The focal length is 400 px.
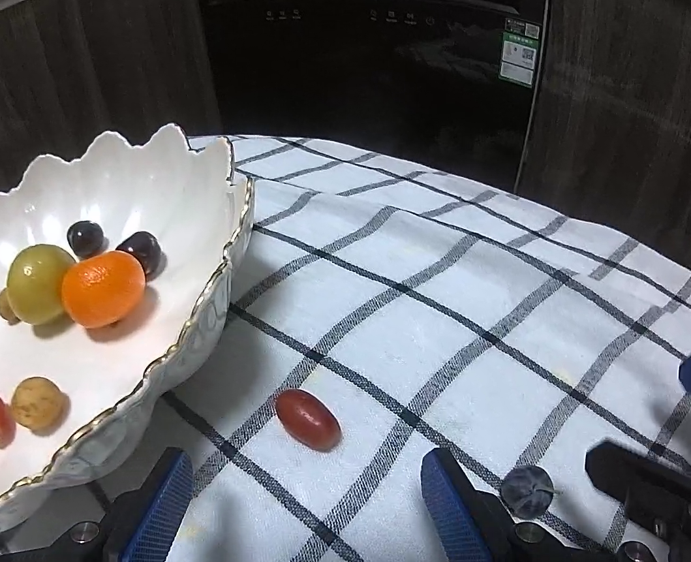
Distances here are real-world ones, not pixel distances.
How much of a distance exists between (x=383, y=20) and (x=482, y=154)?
233mm

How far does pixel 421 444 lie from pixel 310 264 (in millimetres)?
119

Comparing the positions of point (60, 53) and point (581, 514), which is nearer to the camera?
point (581, 514)

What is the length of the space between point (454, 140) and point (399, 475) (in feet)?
1.675

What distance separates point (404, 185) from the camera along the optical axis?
0.289m

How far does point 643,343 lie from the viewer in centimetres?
16.9

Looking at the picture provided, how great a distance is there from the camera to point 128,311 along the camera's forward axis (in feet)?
0.597

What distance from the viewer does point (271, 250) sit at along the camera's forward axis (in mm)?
239

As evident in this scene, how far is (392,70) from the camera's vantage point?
522mm

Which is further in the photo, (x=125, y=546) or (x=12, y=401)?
(x=12, y=401)

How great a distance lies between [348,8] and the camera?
0.484 metres

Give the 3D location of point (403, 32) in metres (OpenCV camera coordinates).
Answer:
(0.086, -0.343, 0.471)

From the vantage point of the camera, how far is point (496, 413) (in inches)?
6.27

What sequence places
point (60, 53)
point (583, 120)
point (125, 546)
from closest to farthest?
1. point (125, 546)
2. point (583, 120)
3. point (60, 53)

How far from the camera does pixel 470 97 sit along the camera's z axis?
486 millimetres

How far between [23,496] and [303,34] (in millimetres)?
658

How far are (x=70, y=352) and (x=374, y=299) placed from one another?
168mm

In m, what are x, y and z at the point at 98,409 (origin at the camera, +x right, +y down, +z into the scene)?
(-0.114, 0.056, 0.154)

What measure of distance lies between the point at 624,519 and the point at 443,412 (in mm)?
99

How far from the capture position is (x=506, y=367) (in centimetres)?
17.6

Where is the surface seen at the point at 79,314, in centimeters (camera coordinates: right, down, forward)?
(-13.1, 1.2, 16.7)

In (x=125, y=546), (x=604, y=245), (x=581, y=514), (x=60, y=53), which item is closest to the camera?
(x=125, y=546)

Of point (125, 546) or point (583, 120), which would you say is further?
point (583, 120)
